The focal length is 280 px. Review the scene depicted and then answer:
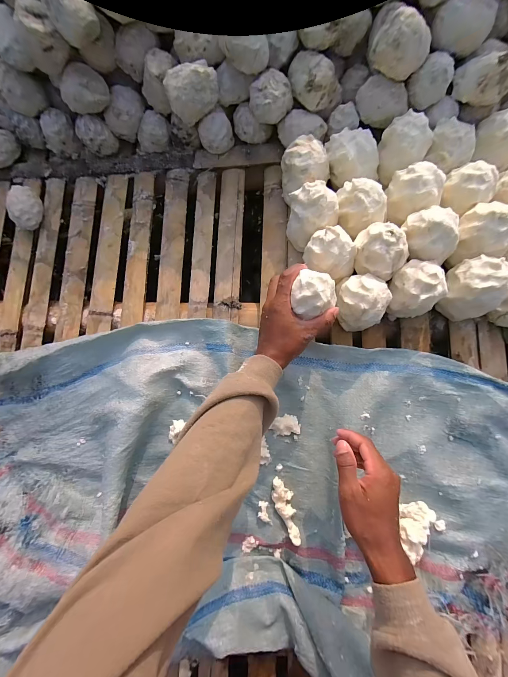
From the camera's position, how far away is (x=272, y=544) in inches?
18.72

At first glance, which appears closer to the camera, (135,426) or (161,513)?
(161,513)

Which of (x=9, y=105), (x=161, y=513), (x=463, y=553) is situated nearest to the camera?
(x=161, y=513)

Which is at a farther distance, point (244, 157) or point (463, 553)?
point (244, 157)

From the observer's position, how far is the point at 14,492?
51.9cm

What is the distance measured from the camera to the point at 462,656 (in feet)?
0.864

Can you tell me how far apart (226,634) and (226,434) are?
33.3cm

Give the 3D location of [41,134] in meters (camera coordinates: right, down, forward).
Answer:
(-0.447, -0.428, 0.579)

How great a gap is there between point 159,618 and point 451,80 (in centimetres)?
77.2

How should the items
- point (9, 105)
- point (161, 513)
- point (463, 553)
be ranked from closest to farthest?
point (161, 513) → point (463, 553) → point (9, 105)

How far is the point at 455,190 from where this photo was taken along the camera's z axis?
1.504 ft

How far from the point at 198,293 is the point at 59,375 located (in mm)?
302

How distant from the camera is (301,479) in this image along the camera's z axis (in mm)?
487

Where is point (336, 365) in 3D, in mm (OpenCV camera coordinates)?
(149, 49, 500)

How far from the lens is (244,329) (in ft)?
1.781

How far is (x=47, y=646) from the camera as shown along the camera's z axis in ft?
0.576

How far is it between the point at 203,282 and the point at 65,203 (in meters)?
0.376

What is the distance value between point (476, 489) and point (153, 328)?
0.616 metres

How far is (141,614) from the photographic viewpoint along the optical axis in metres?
0.186

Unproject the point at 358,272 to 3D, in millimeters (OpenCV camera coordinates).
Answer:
(183, -116, 483)

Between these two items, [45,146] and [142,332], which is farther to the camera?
[45,146]

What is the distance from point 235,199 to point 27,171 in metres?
0.470

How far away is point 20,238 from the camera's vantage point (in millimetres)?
601
